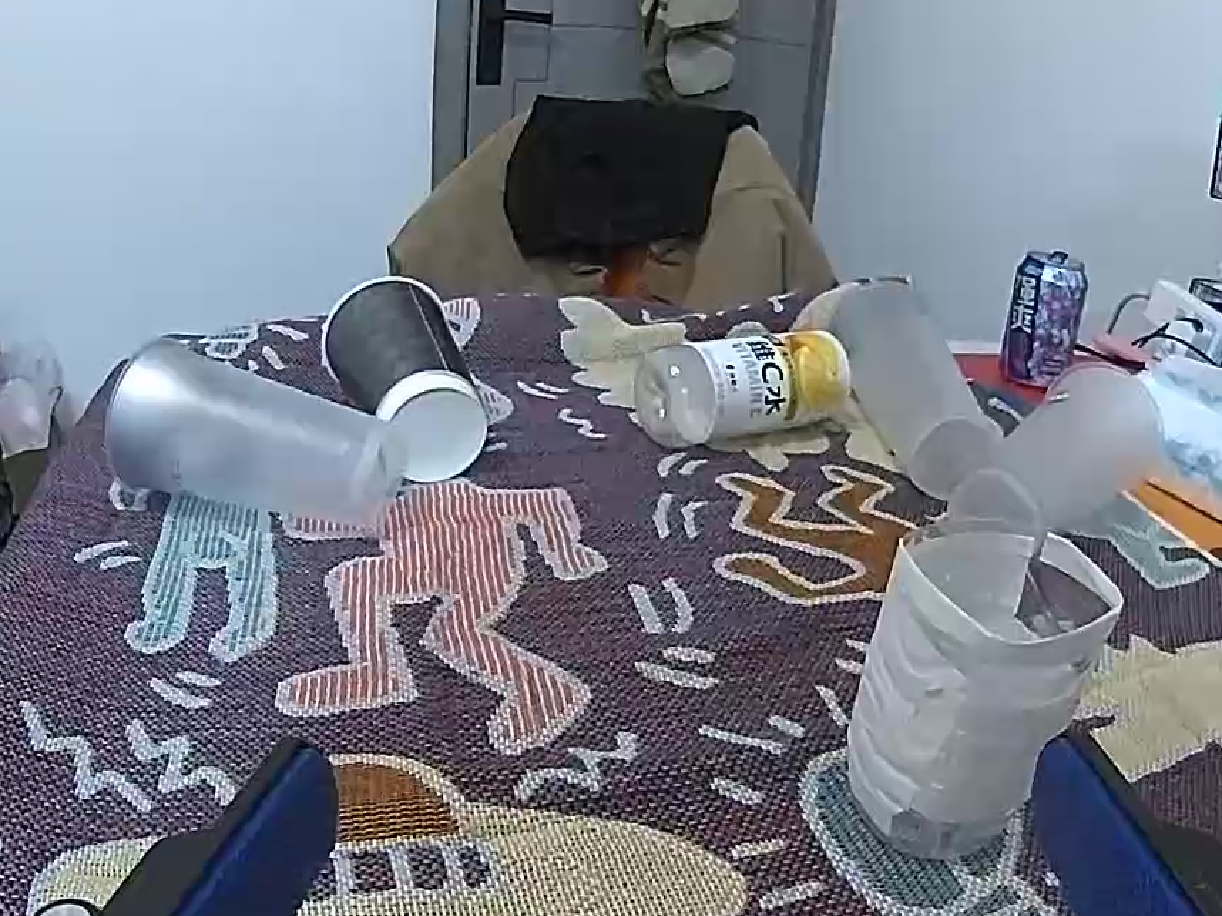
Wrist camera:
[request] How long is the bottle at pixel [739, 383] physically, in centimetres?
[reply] My estimate is 13.9 centimetres.
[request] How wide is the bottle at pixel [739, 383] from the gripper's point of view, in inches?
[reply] 2.4 inches or so.
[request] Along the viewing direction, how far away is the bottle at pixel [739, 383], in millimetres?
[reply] It's roughly 523 millimetres from the lens.
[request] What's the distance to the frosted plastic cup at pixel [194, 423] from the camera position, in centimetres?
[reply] Close to 39.6 centimetres.
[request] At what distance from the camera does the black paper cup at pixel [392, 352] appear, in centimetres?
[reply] Approximately 47.8 centimetres.
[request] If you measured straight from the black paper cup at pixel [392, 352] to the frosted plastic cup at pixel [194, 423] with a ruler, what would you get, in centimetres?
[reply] ~12.5 centimetres
